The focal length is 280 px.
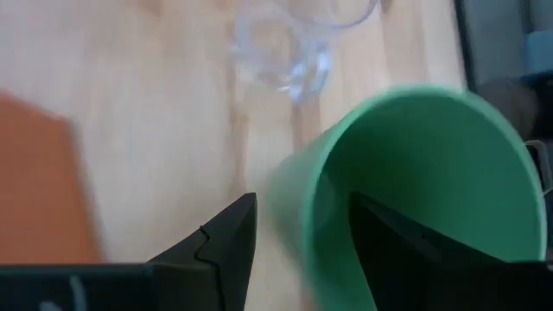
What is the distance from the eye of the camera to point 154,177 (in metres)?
0.18

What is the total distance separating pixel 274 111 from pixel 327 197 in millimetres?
74

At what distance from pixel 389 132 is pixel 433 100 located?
1.34 inches

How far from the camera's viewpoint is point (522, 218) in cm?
9.8

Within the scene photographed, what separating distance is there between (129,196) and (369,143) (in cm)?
14.4

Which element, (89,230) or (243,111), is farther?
(243,111)

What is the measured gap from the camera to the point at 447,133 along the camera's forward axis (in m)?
0.11

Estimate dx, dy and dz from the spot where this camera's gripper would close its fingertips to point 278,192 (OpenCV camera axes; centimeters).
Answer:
(-1.0, 0.5, 8.8)

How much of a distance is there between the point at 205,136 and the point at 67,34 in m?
0.11

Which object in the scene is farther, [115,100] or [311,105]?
[311,105]

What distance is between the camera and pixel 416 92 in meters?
0.09

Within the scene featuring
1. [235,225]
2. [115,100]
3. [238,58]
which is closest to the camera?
[235,225]

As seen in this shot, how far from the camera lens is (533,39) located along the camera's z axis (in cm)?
60.4

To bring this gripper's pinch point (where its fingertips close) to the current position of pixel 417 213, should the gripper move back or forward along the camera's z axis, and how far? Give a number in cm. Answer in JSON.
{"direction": "forward", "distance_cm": 2.3}

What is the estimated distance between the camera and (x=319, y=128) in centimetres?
21.8

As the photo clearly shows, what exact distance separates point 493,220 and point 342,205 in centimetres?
9.7

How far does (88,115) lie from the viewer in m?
0.17

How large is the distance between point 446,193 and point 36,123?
0.21 metres

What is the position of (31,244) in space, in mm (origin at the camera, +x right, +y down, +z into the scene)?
(-131, 46, 146)

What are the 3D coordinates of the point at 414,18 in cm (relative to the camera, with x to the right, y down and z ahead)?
(13.4, -13.8, 27.4)

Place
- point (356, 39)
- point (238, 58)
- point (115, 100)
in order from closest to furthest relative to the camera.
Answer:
point (115, 100)
point (238, 58)
point (356, 39)

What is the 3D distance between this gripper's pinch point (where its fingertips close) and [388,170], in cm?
6.3

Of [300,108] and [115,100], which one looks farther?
[300,108]

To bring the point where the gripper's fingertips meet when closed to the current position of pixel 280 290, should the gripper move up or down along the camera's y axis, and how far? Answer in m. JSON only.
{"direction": "down", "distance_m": 0.070}

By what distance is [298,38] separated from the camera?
0.747 ft

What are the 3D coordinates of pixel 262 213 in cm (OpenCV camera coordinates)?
(-1.1, 3.8, 19.2)

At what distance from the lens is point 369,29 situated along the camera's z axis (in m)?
0.25
